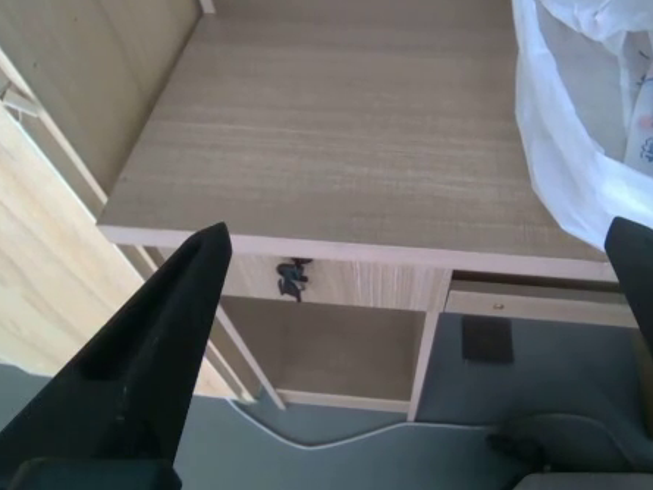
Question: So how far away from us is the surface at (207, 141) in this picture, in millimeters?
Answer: Looks like 502 millimeters.

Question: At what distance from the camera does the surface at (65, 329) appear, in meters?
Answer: It's 0.792 meters away.

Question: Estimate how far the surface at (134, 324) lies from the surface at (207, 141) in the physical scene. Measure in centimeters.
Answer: Best guess: 42.9 centimeters.

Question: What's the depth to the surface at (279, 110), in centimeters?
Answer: I'd say 52.2 centimeters.

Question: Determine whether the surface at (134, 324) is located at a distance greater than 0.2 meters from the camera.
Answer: No

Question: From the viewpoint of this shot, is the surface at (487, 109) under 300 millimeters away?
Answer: No

